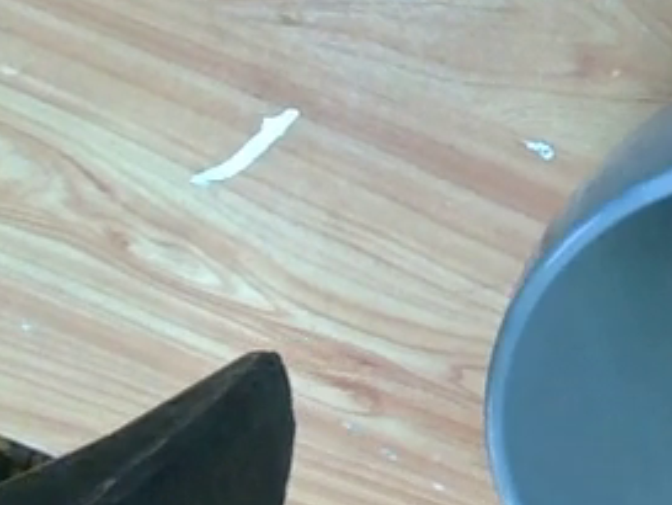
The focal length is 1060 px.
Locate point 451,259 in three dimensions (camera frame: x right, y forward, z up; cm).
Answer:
(2.9, 25.6, -0.2)

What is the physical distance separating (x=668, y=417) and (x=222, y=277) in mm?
129

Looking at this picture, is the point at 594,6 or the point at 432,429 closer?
the point at 594,6

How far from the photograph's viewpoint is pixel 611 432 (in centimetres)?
17.3

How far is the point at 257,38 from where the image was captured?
0.826 feet

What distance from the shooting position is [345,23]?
24.3 cm

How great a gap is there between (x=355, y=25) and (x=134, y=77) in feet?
0.189

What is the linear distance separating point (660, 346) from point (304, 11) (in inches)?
4.34

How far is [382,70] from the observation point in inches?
9.60

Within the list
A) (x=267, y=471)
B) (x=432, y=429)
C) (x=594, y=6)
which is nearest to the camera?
(x=267, y=471)

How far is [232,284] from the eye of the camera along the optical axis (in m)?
0.279

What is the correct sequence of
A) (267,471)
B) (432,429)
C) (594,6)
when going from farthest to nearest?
(432,429), (594,6), (267,471)

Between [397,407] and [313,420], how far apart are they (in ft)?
0.078

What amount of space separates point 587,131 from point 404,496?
0.114 m

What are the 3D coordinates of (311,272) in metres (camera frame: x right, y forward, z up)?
(-0.005, 0.270, -0.005)

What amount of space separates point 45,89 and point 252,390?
0.537 feet

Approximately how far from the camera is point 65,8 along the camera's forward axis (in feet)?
0.872

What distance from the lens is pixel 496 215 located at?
248mm

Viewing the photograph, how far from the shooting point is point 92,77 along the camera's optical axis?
27.0cm

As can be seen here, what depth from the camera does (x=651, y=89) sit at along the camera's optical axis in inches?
8.83

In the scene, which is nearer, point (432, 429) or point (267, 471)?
point (267, 471)

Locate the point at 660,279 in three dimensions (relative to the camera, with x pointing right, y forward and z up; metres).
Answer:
(0.070, 0.220, -0.006)
